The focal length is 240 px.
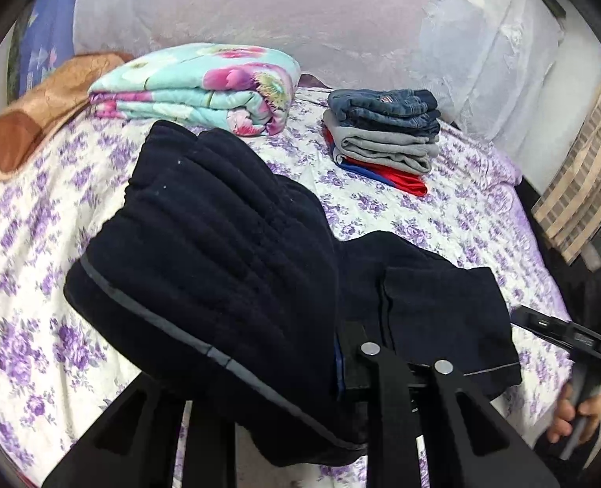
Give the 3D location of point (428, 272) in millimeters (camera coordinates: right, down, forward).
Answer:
(150, 34, 255)

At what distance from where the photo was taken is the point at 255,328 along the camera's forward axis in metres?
0.07

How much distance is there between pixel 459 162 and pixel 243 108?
712 millimetres

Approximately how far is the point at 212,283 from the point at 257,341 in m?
0.02

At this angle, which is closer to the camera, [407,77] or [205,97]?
[205,97]

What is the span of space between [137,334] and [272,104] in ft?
1.33

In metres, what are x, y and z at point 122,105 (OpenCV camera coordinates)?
(-0.350, -0.273, 0.320)

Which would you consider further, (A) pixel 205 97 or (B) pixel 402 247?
(A) pixel 205 97

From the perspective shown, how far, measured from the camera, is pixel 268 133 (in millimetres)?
401

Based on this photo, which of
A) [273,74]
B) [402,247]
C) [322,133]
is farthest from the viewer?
[322,133]

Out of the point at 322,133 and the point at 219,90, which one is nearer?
the point at 219,90

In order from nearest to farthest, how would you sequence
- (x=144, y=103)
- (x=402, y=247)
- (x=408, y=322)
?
(x=408, y=322)
(x=402, y=247)
(x=144, y=103)

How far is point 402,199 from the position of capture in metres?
0.43

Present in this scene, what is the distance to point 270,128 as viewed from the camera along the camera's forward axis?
0.40 meters

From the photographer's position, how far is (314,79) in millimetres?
661

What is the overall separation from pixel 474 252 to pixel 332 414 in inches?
18.78

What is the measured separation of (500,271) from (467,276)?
0.779 ft

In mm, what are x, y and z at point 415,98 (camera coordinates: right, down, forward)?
(231, -292, 382)

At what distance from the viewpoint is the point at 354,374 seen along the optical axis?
6.9 cm

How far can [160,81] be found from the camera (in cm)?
31.1

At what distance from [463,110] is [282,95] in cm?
71.5

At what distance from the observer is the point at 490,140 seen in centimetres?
70.6

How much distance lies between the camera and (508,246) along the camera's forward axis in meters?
0.49
